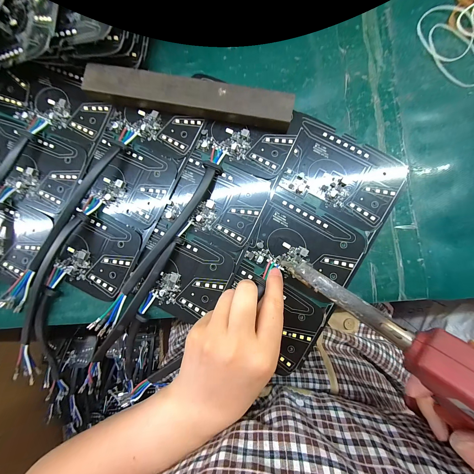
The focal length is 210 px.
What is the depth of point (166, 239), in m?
0.194
